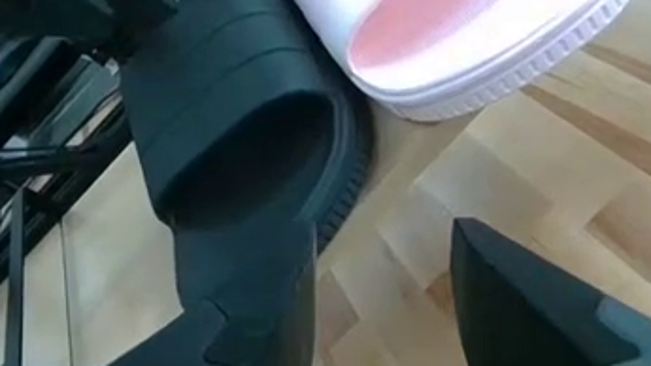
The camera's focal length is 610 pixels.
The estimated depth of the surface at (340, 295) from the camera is 16.8 inches.
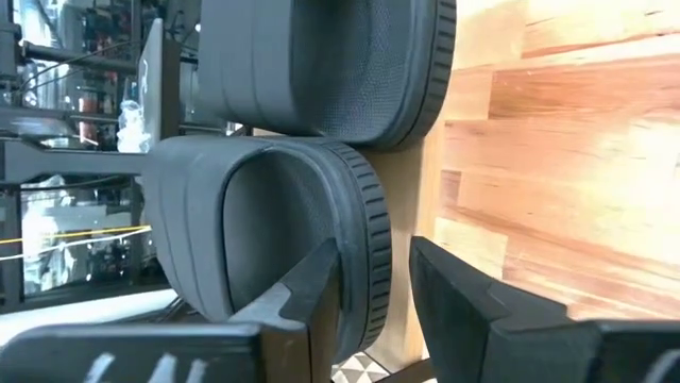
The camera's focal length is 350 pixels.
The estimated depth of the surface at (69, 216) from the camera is 127.0 inches.
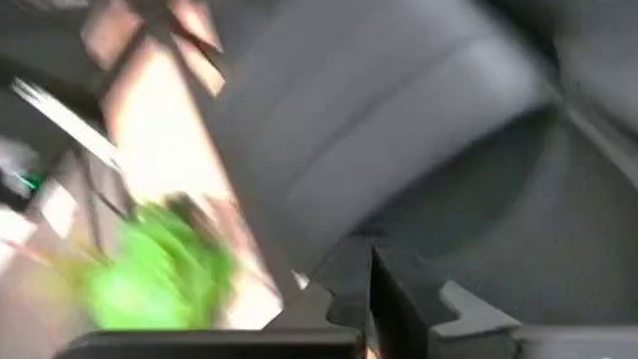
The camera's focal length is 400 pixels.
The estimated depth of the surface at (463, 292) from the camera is 2.7 inches.
